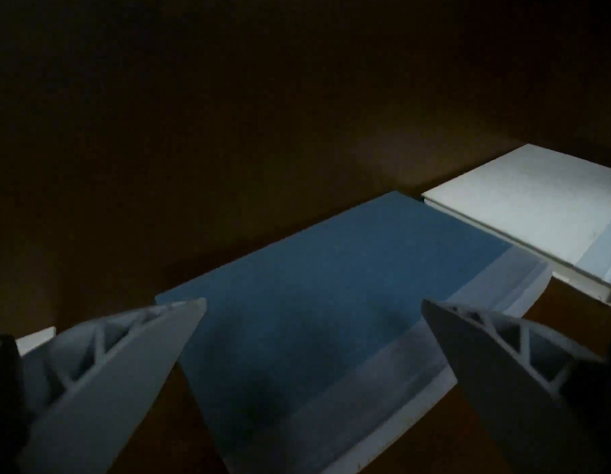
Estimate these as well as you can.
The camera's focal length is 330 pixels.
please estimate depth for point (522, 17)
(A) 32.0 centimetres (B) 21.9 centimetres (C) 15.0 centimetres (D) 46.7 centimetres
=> (A) 32.0 centimetres
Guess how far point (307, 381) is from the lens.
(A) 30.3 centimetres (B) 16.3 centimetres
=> (B) 16.3 centimetres
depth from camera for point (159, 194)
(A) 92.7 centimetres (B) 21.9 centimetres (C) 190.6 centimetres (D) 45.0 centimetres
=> (B) 21.9 centimetres
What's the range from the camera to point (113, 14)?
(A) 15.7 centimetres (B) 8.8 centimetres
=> (A) 15.7 centimetres
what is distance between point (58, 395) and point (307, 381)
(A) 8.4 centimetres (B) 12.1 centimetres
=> (B) 12.1 centimetres
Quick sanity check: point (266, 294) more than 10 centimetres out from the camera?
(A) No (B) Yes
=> (B) Yes
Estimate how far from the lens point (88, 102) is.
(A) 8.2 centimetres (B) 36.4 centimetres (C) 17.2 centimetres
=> (C) 17.2 centimetres
